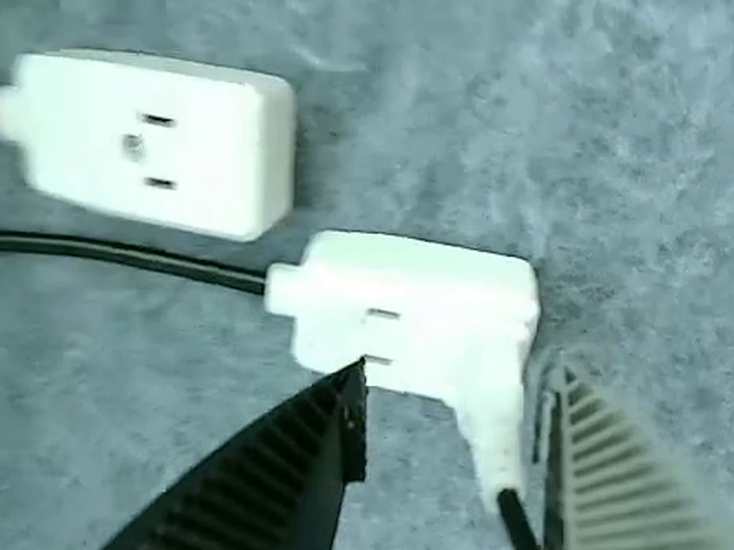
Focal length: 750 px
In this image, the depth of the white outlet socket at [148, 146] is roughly 13.7 centimetres.
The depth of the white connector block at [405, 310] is 14.9 centimetres.
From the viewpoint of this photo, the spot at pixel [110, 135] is 13.8 centimetres away.
